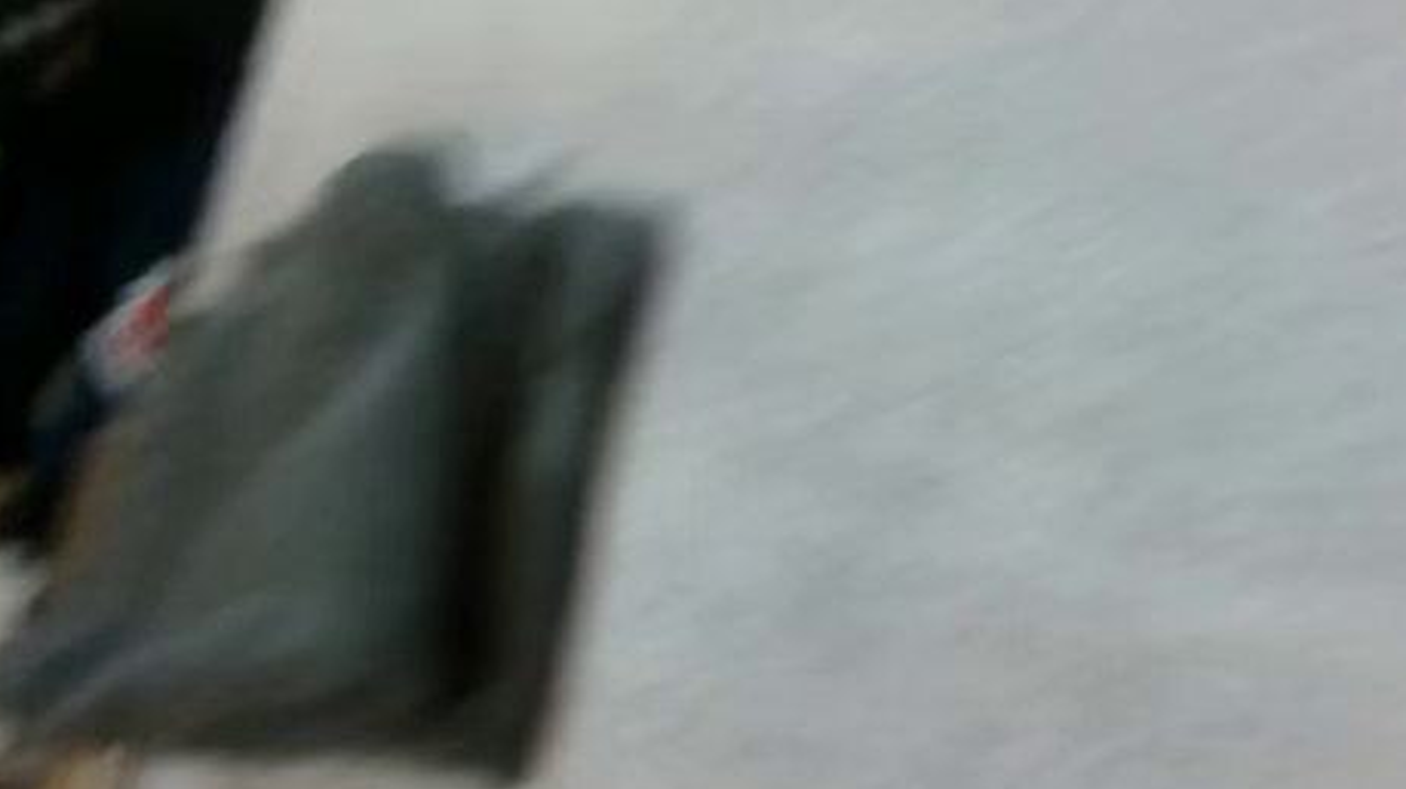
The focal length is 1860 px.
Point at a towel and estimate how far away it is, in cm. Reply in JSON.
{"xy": [314, 535], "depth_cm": 46.6}
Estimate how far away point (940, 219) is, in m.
0.436
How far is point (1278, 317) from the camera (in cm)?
36.9
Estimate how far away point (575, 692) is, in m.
0.493
